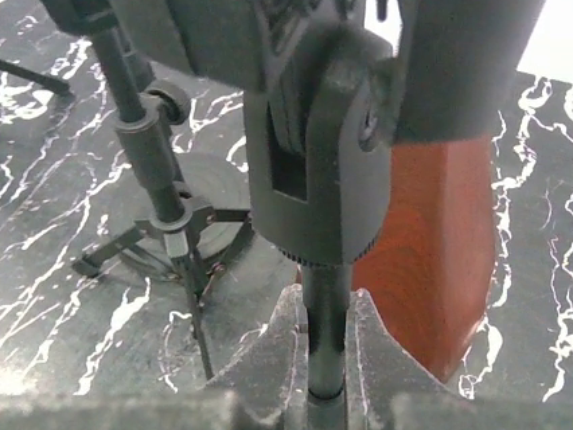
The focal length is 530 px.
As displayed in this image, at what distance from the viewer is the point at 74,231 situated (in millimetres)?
405

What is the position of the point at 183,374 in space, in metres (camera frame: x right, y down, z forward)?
(-0.063, 0.099, 0.332)

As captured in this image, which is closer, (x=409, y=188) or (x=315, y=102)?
(x=315, y=102)

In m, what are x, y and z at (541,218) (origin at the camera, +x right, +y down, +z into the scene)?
(0.192, 0.002, 0.382)

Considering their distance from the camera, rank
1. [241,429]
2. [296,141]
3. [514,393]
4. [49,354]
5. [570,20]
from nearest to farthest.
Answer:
[241,429] → [296,141] → [514,393] → [49,354] → [570,20]

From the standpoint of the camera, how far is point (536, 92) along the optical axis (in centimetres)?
46.4

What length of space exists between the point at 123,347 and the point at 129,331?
0.038 ft

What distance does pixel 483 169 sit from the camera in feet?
0.750

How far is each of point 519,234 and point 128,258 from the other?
0.280 metres

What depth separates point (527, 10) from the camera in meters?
0.058

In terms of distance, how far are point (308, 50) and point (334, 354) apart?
75mm

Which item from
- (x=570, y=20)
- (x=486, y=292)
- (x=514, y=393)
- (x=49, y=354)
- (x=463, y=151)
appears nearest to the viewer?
(x=463, y=151)

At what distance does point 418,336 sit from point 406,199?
0.300 ft

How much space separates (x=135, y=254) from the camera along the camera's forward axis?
369mm

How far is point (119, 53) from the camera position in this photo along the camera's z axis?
0.209 metres

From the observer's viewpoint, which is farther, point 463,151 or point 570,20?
point 570,20

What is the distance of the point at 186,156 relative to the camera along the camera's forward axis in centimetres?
42.6

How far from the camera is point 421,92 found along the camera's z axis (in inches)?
2.64

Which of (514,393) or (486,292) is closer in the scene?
(486,292)

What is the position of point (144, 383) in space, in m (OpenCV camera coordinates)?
(-0.087, 0.104, 0.330)

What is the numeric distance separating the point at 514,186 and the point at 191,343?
26.8 cm

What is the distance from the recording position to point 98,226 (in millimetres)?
406

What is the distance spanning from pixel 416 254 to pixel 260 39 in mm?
181
